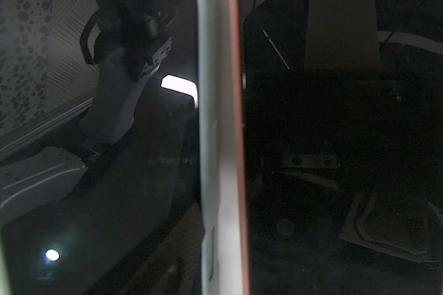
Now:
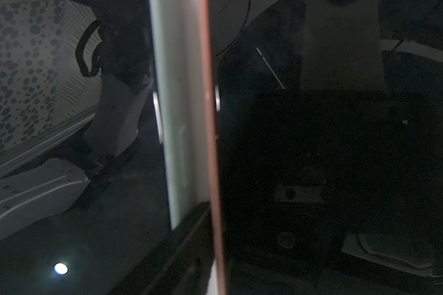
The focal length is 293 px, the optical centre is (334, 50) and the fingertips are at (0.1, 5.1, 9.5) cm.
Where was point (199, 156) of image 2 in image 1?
[222, 143]
